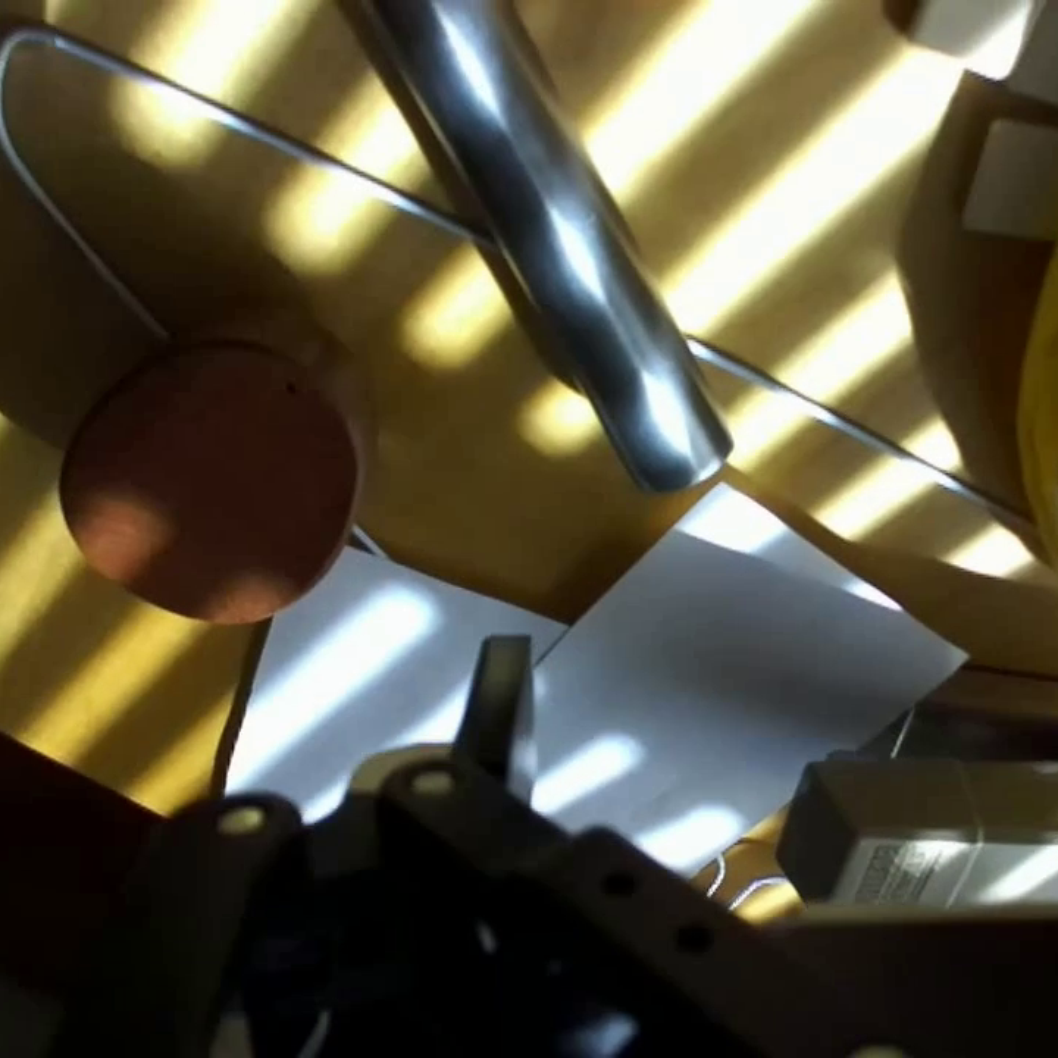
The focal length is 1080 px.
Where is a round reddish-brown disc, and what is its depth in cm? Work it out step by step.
Pixel: (210, 479)
Edge pixels: (93, 406), (341, 550)
Span in the image = sqrt((341 - 93)^2 + (550 - 406)^2) = 287 px
True span: about 5.1 cm
Depth = focal length * true span / span in the image = 1080 * 5.1 / 287 = 19.2 cm
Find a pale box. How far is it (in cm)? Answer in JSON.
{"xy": [1023, 810], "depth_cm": 23.0}
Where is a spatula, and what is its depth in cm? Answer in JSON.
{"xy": [585, 266], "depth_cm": 18.8}
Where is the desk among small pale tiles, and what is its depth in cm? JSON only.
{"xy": [989, 276], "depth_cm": 20.3}
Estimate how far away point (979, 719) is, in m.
0.253
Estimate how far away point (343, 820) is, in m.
0.116
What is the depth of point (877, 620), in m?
0.245
